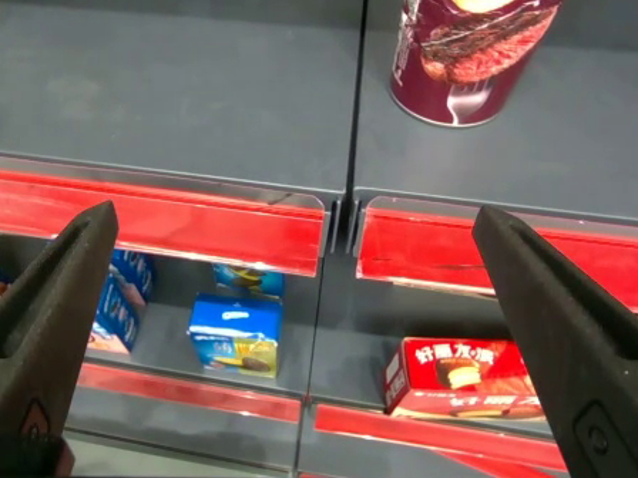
depth reading for pixel column 56, row 56	11.5in
less depth (pixel column 586, row 420 vs the blue packet at column 235, row 333)	pixel column 586, row 420
measured distance the red box at column 467, row 377 to the blue packet at column 235, row 333	9.9in
dist pixel column 586, row 420 to pixel column 305, row 201	6.9in
estimated depth of the red box at column 467, row 377	20.4in
farther item, pixel column 305, row 201 vs pixel column 379, row 376	pixel column 379, row 376
